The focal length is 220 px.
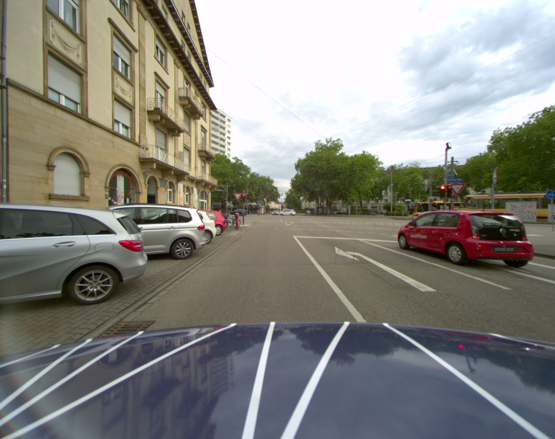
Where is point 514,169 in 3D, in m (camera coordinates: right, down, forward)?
(47.25, -9.97, 44.48)

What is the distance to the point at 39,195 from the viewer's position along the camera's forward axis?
8.06 meters

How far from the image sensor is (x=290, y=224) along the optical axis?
23.0m

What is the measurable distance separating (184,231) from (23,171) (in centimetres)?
654

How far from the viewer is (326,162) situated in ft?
180

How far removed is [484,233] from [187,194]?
73.4 feet

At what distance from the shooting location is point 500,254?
17.6 ft

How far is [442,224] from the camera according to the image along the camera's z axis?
6.76m

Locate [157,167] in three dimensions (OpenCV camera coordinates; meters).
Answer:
(-8.70, -3.76, 15.63)

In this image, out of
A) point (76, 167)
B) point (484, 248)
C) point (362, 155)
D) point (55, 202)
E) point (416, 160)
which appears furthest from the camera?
point (416, 160)

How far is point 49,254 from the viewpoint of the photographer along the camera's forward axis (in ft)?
10.2

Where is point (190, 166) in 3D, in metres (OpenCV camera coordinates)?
(-9.12, -5.54, 22.64)

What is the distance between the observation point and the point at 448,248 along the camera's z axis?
20.2 ft

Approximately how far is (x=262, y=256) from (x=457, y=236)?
5.69 metres

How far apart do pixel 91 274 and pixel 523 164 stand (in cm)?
6580

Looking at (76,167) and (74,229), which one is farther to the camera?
(76,167)

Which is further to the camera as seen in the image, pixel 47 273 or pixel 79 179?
pixel 79 179

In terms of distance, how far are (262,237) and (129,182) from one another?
9336 millimetres

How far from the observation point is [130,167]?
13.1 m

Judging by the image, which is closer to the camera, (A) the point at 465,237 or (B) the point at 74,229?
(B) the point at 74,229

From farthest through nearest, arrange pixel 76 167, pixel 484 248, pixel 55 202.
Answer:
pixel 76 167
pixel 55 202
pixel 484 248

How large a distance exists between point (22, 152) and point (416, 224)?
13989mm

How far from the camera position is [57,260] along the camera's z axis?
313 centimetres
